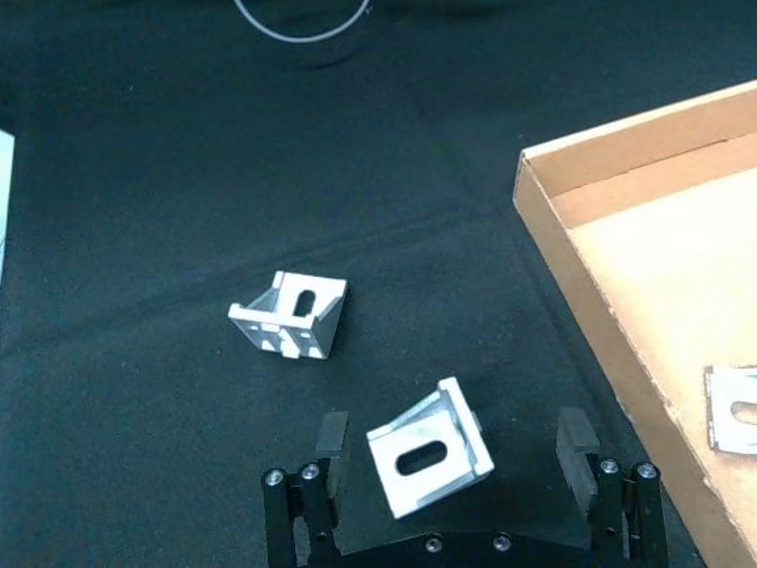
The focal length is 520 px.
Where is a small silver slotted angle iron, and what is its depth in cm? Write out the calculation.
Pixel: (429, 466)
Edge pixels: (406, 410), (449, 495)
Size in the image = sqrt((449 - 406)^2 + (495 - 410)^2) = 95 px
Physical size ≈ 3.6 cm
Distance = focal length * physical size / size in the image = 520 * 3.6 / 95 = 19.7 cm
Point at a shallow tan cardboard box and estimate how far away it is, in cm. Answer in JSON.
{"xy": [626, 371], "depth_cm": 20.9}
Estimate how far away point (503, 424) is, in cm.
22.3
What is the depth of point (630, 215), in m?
0.270
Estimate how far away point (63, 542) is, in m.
0.207
